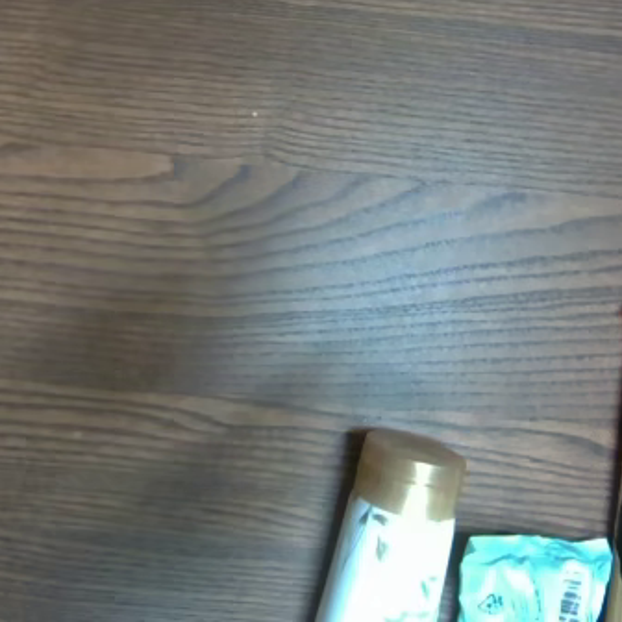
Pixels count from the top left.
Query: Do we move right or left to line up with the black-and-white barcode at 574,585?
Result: Right.
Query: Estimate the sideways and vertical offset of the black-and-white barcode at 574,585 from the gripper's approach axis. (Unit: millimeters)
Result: 135 mm to the right; 180 mm down.
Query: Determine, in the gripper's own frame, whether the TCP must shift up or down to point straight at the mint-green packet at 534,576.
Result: Down.
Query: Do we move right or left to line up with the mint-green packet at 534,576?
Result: Right.
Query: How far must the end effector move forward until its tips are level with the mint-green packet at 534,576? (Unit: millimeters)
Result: 124 mm.
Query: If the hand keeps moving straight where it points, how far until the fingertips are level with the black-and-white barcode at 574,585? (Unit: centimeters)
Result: 12 cm.
